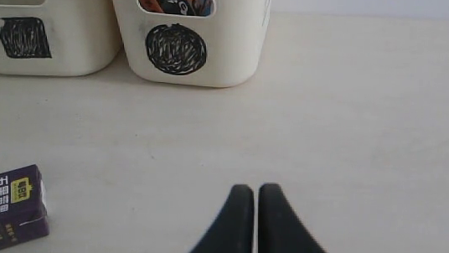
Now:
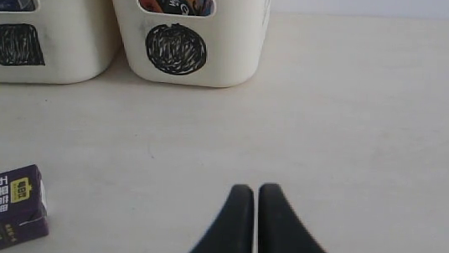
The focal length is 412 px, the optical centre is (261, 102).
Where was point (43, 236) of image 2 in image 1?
[43, 236]
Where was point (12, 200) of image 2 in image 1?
[13, 200]
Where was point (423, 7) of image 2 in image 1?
[423, 7]
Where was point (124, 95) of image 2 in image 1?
[124, 95]
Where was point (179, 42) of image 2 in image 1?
[179, 42]
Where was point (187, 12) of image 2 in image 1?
[186, 11]
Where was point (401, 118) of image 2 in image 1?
[401, 118]
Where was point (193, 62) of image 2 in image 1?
[192, 62]
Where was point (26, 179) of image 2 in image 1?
[26, 179]
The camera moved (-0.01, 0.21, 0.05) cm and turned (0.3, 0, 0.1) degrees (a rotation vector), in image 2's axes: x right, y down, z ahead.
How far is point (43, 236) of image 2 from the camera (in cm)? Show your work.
In image 1: (43, 236)
Lens distortion: small
Corrected for the turn = (43, 236) rotated by (-0.3, 0, -0.1) degrees = (43, 239)
Parallax in y = 239 − 236 = 3 px, too small to triangulate
Depth ≈ 31.4 cm
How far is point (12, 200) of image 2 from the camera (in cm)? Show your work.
In image 1: (13, 200)
Lens distortion: small
Corrected for the turn = (13, 200) rotated by (-0.3, 0, -0.1) degrees = (13, 203)
Parallax in y = 203 − 200 = 3 px, too small to triangulate
Depth ≈ 30.3 cm
